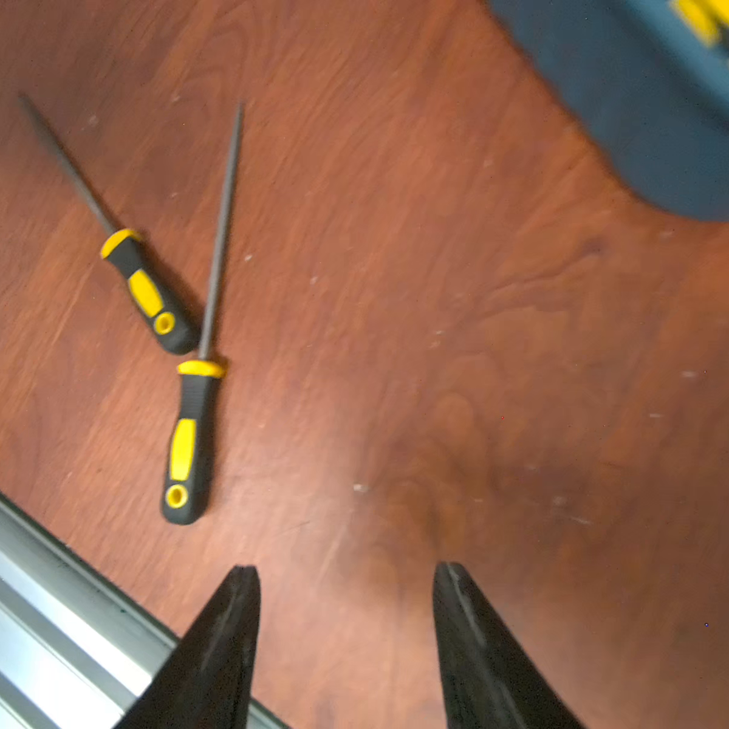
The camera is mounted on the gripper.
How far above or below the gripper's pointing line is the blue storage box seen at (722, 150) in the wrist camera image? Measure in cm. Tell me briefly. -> 8.6 cm up.
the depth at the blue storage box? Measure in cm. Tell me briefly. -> The blue storage box sits about 11.3 cm away.
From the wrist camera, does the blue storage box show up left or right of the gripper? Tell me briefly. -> I'd say right.
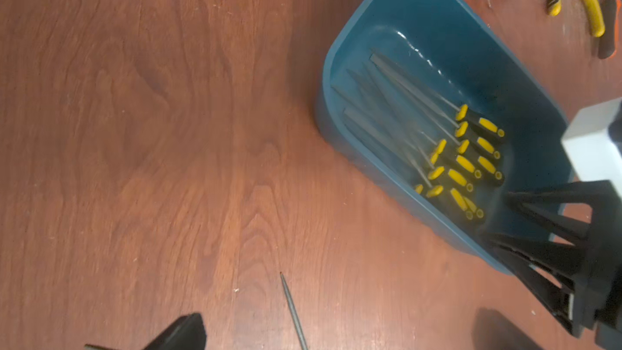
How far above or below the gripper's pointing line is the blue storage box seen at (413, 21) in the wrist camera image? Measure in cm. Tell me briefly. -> 6.7 cm up.
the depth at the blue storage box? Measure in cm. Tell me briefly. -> The blue storage box sits about 28.9 cm away.
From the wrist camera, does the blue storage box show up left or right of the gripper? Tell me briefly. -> I'd say right.
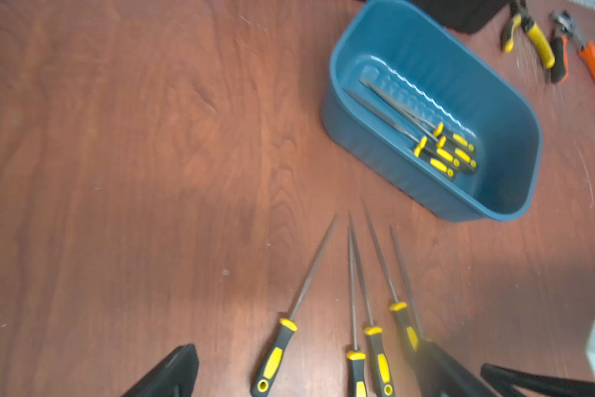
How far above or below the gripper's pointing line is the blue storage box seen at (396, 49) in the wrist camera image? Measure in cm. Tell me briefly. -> 12.8 cm up.
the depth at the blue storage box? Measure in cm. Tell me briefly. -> The blue storage box sits about 29.9 cm away.
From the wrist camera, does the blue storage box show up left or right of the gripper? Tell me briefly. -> I'd say right.
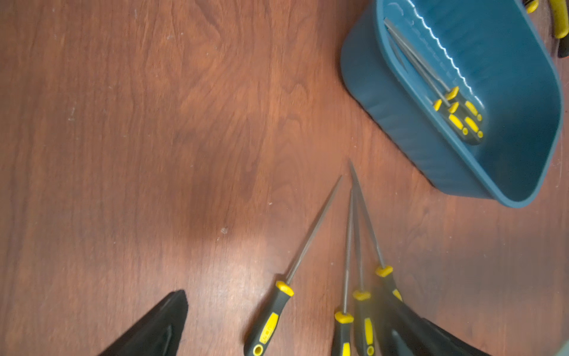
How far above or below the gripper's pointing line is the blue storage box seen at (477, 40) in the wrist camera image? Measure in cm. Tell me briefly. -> 12.0 cm up.
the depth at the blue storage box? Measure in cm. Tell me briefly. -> The blue storage box sits about 23.0 cm away.
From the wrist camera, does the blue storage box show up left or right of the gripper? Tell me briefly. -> I'd say right.
